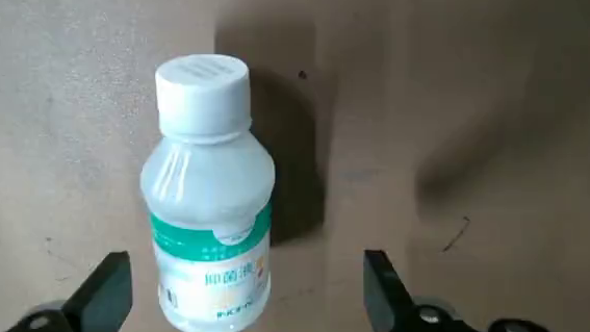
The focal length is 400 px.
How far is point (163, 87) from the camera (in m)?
0.120
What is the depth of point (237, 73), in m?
0.124
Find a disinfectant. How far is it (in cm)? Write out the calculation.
Pixel: (207, 175)
Edges: (144, 195), (270, 195)
Span in the image = 270 − 144 = 126 px
Physical span ≈ 4.1 cm
Depth = focal length × physical span ÷ span in the image = 400 × 4.1 ÷ 126 = 13.0 cm
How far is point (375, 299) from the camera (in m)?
0.121
